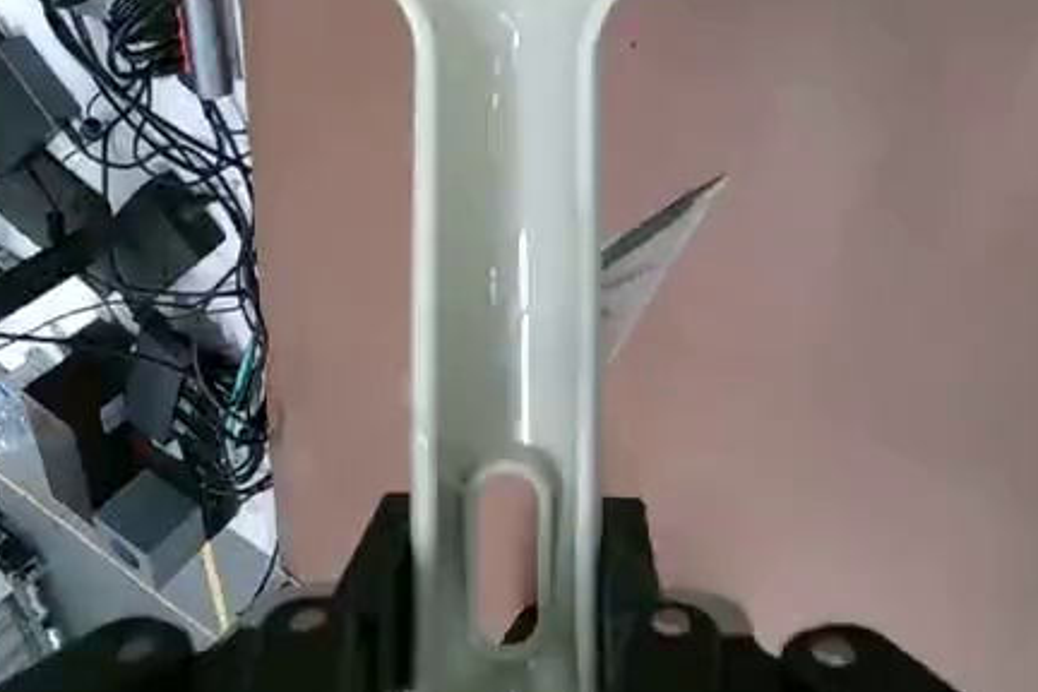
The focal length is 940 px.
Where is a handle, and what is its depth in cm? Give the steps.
Location: (505, 253)
Edges: (414, 384), (597, 384)
Size in the image = 597 - 414 = 183 px
Physical size ≈ 2.8 cm
Depth = focal length * physical size / size in the image = 940 * 2.8 / 183 = 14.4 cm
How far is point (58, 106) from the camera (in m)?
0.86
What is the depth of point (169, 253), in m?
0.86
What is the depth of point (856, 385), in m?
0.56
